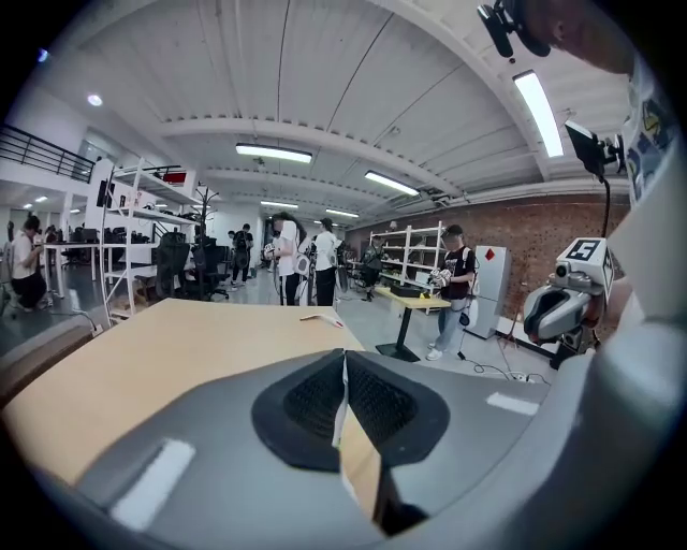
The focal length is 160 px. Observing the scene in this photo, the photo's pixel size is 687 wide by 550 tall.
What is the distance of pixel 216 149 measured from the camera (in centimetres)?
217.8

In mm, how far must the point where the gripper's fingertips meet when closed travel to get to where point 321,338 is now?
540

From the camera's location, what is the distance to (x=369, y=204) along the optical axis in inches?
192.99

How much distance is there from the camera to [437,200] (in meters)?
3.23

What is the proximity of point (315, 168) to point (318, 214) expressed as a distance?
79.22 inches

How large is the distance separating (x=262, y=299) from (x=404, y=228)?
450.2cm

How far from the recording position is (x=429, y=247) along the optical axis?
128.78 inches

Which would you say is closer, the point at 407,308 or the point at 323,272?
the point at 407,308

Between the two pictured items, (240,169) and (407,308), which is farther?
(240,169)

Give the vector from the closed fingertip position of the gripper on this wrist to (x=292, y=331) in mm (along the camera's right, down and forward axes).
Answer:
(-207, 188, 521)

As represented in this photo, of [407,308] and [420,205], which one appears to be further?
[420,205]

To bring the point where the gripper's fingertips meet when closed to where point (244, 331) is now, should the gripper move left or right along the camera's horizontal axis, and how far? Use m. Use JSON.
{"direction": "left", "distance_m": 0.397}

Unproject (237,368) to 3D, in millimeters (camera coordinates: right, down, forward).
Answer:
(-293, 274, 375)

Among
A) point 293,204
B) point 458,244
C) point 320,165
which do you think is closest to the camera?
point 458,244

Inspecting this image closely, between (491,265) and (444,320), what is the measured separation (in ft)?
4.52

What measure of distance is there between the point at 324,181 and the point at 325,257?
2516 millimetres

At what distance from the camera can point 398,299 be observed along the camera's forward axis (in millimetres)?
1455

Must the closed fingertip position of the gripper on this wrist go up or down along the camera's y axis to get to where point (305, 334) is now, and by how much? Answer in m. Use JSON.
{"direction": "down", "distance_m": 0.196}

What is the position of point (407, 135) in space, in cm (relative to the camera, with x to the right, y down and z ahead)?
(95.4, -196.8, 181.1)

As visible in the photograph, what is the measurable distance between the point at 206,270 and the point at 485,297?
4.30 m

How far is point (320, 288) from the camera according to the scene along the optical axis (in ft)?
8.38

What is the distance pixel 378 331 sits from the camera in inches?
91.59

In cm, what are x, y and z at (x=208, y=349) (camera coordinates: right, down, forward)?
(-43.7, 25.5, 41.8)

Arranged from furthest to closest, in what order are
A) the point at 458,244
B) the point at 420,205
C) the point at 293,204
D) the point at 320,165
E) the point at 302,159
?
the point at 293,204 > the point at 420,205 > the point at 320,165 > the point at 302,159 > the point at 458,244

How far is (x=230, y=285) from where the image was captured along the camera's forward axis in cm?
365.9

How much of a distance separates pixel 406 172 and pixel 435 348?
2873 millimetres

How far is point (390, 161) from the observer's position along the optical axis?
7.695 ft
